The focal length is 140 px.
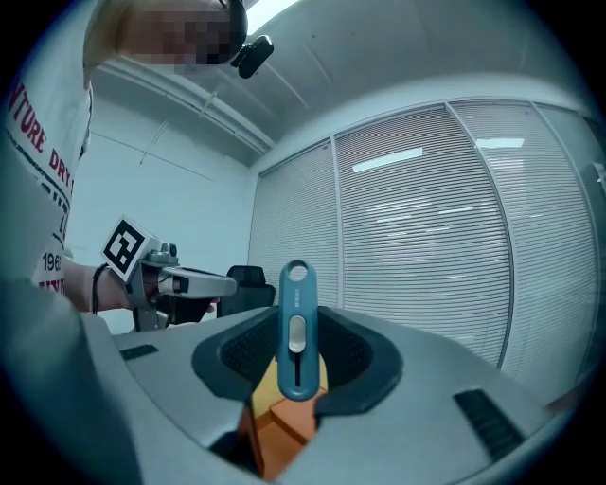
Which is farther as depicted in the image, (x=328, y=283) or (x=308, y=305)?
(x=328, y=283)

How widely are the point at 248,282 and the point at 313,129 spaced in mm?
1762

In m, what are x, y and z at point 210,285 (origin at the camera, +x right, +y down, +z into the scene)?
(-0.128, 0.064, 0.175)

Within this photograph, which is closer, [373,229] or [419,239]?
[419,239]

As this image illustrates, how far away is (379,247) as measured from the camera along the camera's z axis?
2.761 ft

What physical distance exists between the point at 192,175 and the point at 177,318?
1854mm

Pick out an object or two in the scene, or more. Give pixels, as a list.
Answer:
- knife [296, 332]
- box [278, 426]

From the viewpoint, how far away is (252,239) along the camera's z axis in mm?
1660

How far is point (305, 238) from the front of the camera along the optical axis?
1.207 m

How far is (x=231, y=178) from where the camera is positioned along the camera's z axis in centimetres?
176.8

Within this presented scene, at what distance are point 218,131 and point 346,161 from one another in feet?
6.493

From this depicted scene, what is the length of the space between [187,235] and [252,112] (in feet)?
6.415

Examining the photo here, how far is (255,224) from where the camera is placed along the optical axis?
167.7 cm

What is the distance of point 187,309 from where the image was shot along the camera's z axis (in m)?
0.169

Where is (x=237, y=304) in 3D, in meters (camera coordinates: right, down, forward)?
(-0.567, 0.564, 1.119)

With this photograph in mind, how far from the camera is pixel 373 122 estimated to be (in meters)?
0.979

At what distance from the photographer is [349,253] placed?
950mm

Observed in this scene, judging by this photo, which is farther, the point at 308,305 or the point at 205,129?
the point at 205,129
